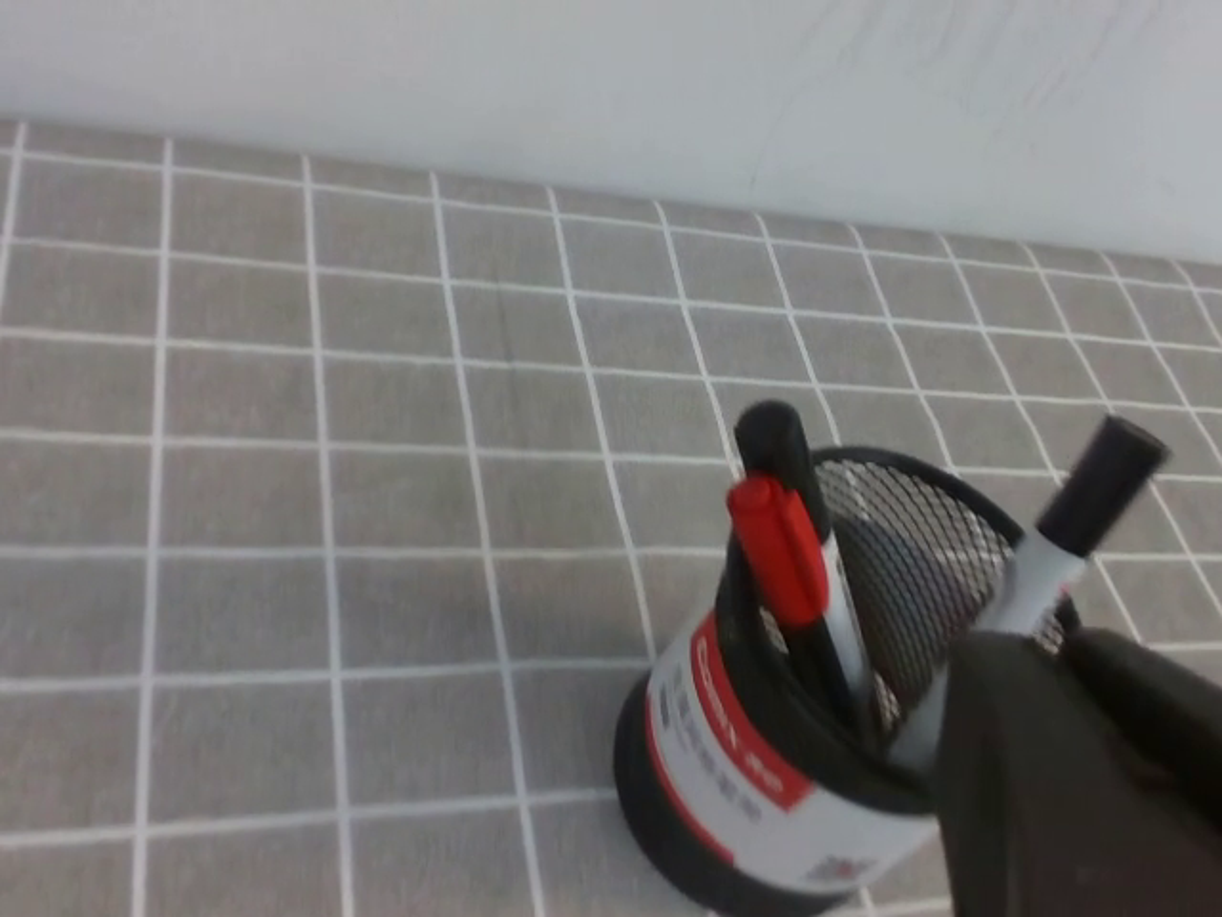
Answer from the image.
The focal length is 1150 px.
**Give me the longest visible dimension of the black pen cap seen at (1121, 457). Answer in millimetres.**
Roughly 32 millimetres.

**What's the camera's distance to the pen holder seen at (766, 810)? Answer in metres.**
Roughly 0.272 metres.

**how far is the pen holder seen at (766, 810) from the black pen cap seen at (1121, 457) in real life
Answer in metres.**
Roughly 0.115 metres.

